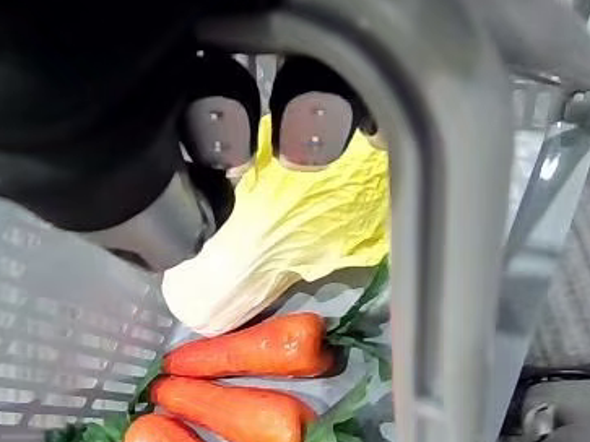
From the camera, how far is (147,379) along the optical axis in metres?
0.420

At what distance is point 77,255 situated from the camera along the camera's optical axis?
0.336 m

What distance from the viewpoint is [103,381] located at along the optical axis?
1.272 feet

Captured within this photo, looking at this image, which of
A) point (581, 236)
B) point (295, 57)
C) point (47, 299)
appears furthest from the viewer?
point (581, 236)

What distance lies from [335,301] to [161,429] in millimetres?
172

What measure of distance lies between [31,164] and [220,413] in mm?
359

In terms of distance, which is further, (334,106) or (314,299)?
(314,299)

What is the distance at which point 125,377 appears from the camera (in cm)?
41.2

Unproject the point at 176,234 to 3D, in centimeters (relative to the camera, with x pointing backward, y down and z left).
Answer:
(-9.4, 0.3, 2.3)

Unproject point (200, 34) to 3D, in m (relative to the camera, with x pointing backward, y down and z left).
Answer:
(-0.062, -0.025, 0.012)

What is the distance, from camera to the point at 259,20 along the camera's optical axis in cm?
6.0

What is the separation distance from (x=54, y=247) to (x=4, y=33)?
1.005 ft

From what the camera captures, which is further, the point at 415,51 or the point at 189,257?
the point at 189,257

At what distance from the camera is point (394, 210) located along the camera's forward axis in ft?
0.243

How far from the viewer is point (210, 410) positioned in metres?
0.401

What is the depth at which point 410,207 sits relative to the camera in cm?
7.1

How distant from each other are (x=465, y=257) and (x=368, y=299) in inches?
12.98
